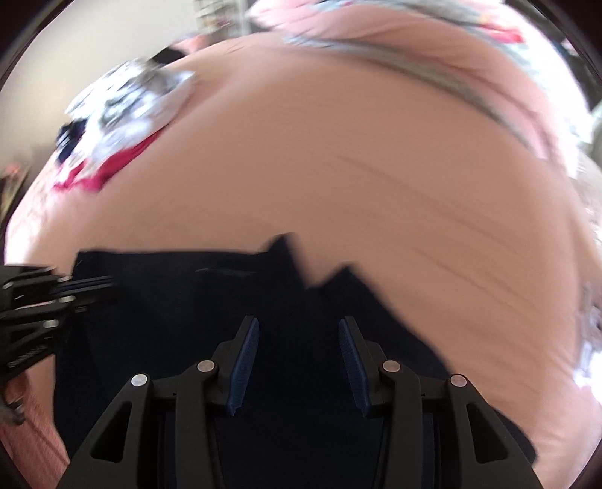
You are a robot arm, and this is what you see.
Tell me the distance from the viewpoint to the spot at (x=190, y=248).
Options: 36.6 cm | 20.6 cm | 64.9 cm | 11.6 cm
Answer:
20.6 cm
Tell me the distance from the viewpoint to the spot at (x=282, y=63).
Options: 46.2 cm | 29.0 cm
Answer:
46.2 cm
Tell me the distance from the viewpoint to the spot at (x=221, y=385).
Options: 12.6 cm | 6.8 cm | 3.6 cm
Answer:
6.8 cm
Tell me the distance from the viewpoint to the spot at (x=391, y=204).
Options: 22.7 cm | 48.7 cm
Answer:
22.7 cm
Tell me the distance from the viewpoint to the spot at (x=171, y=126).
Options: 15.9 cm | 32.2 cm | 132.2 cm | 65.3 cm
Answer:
32.2 cm
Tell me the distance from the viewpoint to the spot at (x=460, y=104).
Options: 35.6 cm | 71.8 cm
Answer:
35.6 cm
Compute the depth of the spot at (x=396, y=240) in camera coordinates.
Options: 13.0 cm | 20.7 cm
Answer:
20.7 cm
